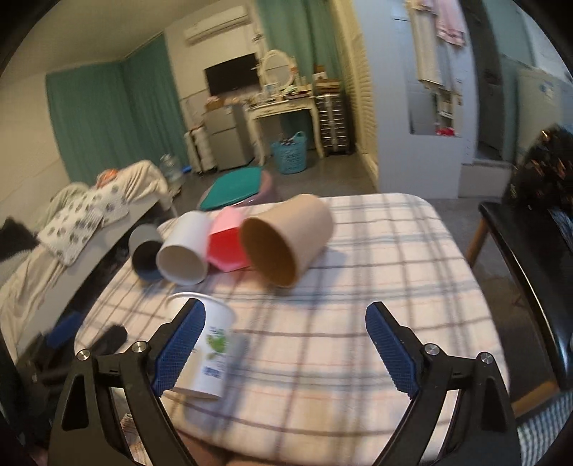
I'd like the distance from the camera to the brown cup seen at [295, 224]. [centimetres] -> 21.7
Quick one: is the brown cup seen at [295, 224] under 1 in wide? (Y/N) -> N
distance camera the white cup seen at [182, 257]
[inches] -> 10.8
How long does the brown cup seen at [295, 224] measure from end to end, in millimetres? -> 114
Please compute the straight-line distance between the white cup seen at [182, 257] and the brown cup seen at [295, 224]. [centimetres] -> 16.5
